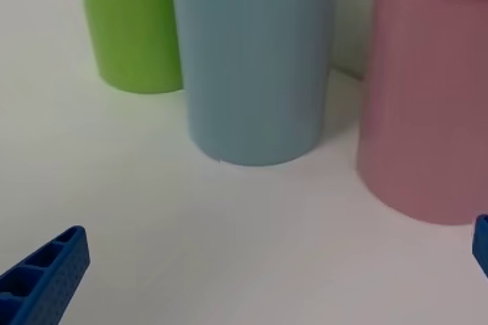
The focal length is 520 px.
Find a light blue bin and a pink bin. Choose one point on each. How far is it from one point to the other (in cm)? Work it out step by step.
Light blue bin: pixel (253, 9), depth ≈ 42.2 cm
Pink bin: pixel (463, 50), depth ≈ 36.2 cm
Difference across the image ≈ 15.5 cm
Depth difference = 42.2 - 36.2 = 6.0 cm
Distance = sqrt(difference across the image^2 + depth difference^2) = sqrt(15.5^2 + 6.0^2) = 16.6 cm
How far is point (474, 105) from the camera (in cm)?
38.7
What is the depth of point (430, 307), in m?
0.389
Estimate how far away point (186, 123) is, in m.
0.577
